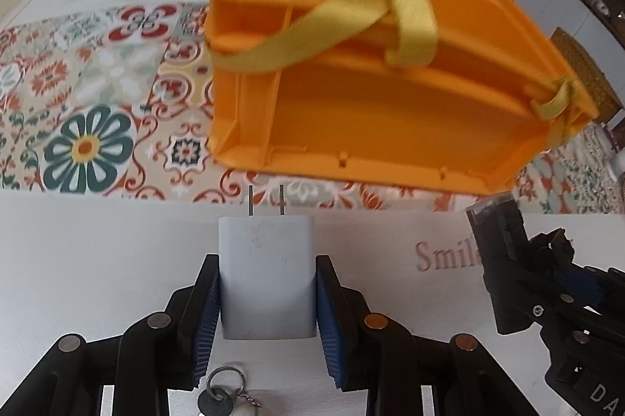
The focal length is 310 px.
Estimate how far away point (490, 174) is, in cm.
23.4
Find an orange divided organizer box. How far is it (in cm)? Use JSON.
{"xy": [363, 58], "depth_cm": 13.4}
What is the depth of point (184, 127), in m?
0.250
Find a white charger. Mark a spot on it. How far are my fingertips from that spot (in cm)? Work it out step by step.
Where the fingertips would meet: pixel (266, 267), depth: about 13.1 cm
White charger: pixel (266, 252), depth: about 10.6 cm
Forward = object depth - fingertip depth = 10.6 - 13.1 = -2.5 cm
Right of the fingertips: about 0.0 cm
Down from the fingertips: about -1.2 cm
Straight-line distance = sqrt(forward^2 + right^2 + down^2) = sqrt((-2.5)^2 + 0.0^2 + (-1.2)^2) = 2.8 cm
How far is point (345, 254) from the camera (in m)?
0.212
